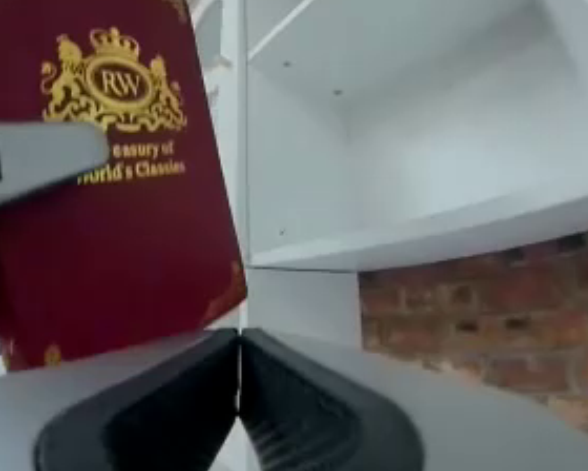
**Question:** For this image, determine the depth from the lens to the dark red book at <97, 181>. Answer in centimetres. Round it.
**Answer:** I'd estimate 14 cm.

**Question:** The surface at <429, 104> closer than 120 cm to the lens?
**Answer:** yes

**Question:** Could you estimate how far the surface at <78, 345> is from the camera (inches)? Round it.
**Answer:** It's roughly 5 in from the lens.

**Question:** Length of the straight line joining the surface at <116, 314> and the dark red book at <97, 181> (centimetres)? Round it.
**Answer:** Just about 7 cm.

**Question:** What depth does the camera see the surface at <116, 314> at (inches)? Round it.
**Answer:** Approximately 6 in.

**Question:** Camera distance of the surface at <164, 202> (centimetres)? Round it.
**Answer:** Close to 17 cm.

